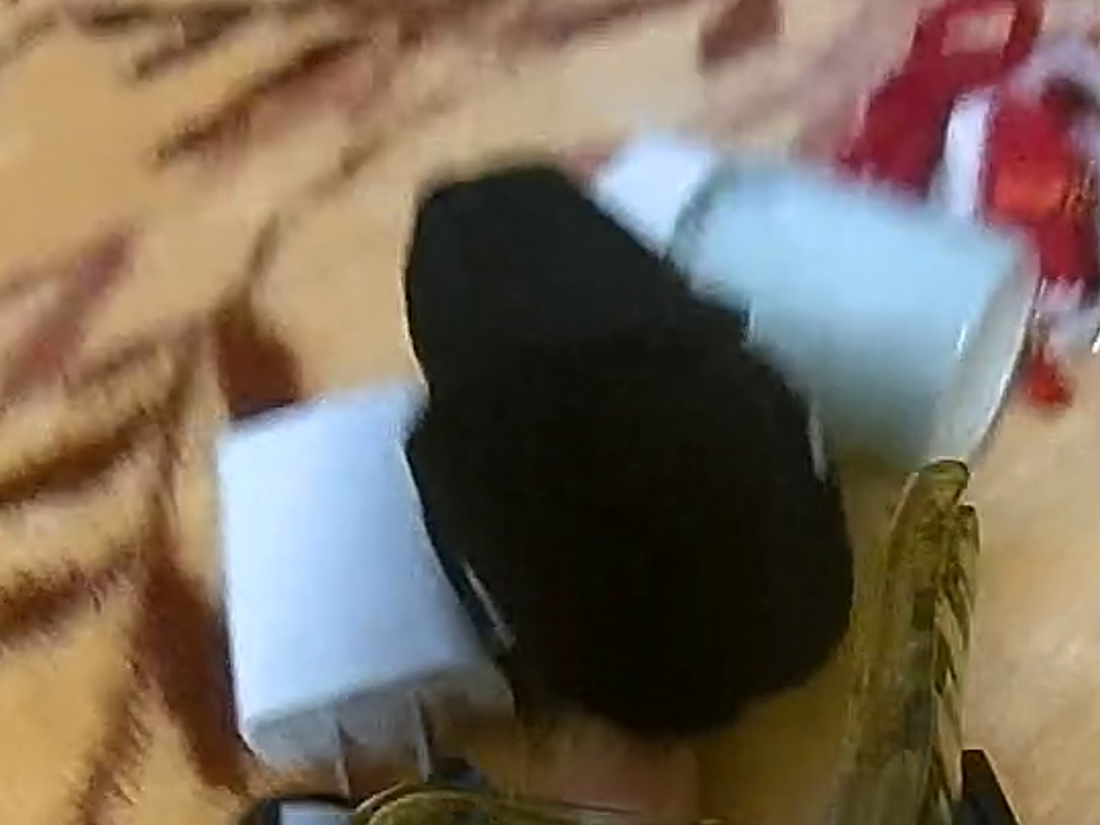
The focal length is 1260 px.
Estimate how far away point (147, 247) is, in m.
0.274
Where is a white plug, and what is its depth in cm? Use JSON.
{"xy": [331, 573], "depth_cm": 17.7}
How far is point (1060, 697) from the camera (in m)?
0.170
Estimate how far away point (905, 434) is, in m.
0.184
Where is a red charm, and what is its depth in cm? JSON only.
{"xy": [1064, 147], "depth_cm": 19.6}
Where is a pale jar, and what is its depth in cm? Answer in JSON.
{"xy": [860, 280], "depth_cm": 18.4}
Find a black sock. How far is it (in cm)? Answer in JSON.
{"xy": [618, 473], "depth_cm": 15.6}
